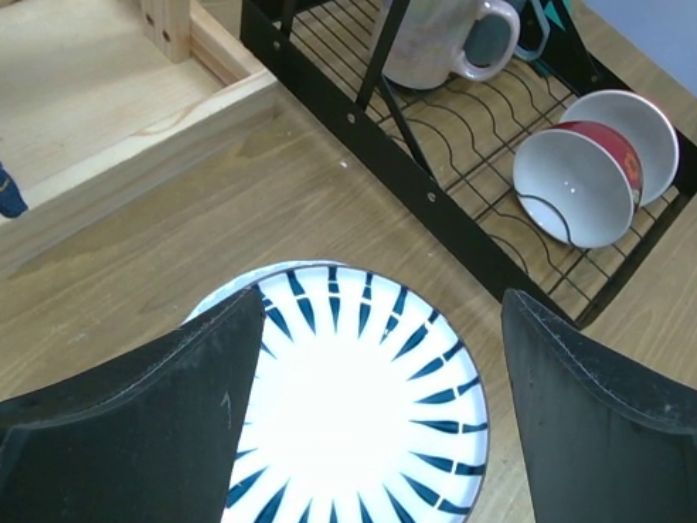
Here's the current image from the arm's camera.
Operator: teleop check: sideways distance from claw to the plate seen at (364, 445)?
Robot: 19 millimetres to the left
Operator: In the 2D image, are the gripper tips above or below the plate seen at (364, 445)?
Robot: above
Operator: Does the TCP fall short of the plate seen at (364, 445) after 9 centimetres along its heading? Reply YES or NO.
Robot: NO
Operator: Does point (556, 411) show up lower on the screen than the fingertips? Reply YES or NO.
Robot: YES
